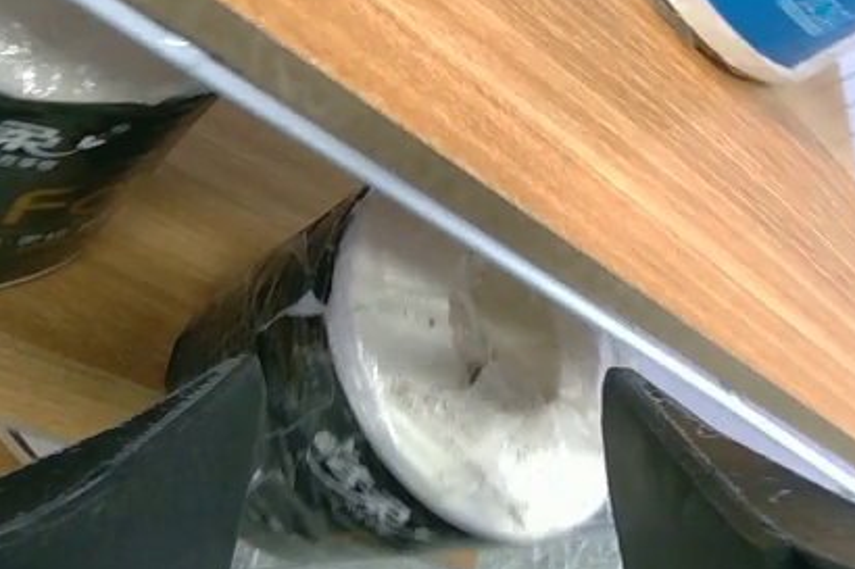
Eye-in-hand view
Q: Where along the depth axis is the black-wrapped roll at 478,430, counting from the camera? Use millimetres.
A: 191 mm.
Q: How far sideways must you move the gripper to be aligned with the black-wrapped roll at 478,430? Use millimetres.
A: Right by 10 mm.
